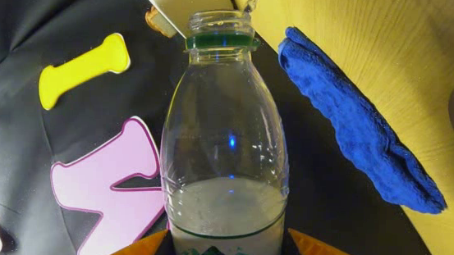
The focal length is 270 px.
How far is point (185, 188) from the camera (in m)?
0.10
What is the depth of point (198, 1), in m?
0.51
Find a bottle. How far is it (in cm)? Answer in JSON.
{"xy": [222, 150], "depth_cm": 9.7}
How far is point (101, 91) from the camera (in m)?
0.58
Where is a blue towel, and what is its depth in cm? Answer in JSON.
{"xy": [369, 142], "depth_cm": 30.2}
